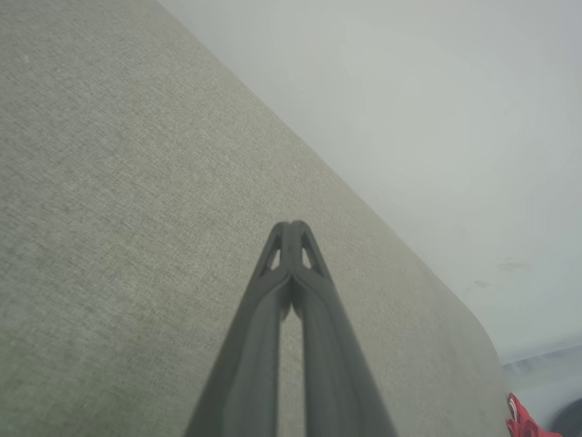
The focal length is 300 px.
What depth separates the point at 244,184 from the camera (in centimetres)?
26.9

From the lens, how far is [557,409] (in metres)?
0.892

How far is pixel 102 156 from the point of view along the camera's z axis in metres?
0.185

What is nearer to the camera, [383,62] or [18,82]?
[18,82]

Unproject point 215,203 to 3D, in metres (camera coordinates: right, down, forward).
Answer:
(-0.059, -0.013, 0.234)

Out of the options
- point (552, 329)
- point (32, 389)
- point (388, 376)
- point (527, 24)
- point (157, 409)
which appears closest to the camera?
point (32, 389)

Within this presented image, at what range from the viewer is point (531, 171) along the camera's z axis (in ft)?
1.974

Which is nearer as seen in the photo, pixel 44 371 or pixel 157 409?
pixel 44 371

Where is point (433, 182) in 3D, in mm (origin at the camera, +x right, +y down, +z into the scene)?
(320, -82, 652)

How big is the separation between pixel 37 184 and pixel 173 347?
110mm

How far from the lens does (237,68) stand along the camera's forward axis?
0.553 meters

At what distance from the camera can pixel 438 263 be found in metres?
0.803

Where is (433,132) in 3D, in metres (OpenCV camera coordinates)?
(0.286, -0.175, 0.582)

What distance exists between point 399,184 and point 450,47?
284 mm

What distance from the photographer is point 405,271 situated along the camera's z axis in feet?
1.441

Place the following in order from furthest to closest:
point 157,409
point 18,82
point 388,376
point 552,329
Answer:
point 552,329, point 388,376, point 18,82, point 157,409

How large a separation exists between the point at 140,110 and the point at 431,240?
0.726 meters

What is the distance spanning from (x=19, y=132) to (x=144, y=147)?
0.069 metres

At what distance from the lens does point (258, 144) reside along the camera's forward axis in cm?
32.9

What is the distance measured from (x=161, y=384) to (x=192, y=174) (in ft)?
0.464

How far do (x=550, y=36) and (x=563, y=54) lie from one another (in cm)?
4.4

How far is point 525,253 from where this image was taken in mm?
737

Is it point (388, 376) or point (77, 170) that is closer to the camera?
point (77, 170)
